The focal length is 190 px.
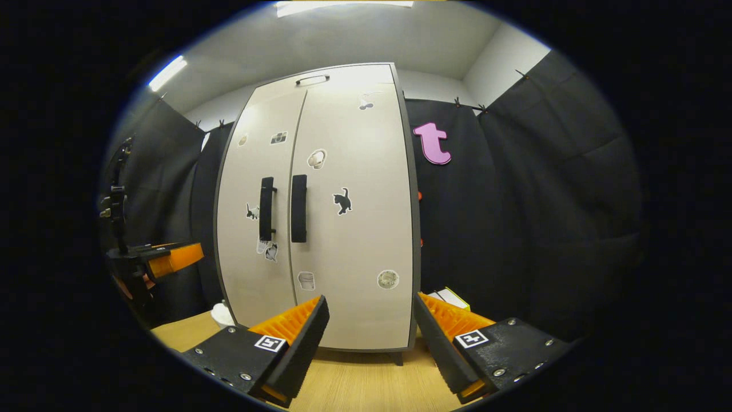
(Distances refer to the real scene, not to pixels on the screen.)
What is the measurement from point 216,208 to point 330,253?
14.51 inches

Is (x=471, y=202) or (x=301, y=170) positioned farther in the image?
(x=471, y=202)

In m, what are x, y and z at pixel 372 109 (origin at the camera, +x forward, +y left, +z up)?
(0.399, -0.013, 0.294)

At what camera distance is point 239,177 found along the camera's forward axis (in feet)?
1.294

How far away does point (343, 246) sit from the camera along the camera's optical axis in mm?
349

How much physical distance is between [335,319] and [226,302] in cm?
35.0

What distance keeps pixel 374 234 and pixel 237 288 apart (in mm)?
412

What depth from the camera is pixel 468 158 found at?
852mm

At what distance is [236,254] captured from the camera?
370 millimetres

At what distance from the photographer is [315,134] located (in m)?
0.390

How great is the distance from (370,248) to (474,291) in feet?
2.509

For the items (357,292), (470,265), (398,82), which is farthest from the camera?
(470,265)

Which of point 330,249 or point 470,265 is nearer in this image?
point 330,249

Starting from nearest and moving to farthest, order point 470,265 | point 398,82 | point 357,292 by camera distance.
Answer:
point 357,292, point 398,82, point 470,265

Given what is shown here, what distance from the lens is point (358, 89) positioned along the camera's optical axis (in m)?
0.417

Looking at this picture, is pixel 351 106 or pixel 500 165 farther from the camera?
pixel 500 165

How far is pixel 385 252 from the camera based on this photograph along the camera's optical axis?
349mm

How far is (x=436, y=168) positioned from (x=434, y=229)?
352 millimetres

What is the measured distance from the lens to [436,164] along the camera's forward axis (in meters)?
0.868

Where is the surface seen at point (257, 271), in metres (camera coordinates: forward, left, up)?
(0.358, 0.264, -0.166)

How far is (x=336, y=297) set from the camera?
0.336 meters

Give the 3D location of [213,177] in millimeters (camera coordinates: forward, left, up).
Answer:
(754, 882, 215)

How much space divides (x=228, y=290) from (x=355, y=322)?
1.219 feet
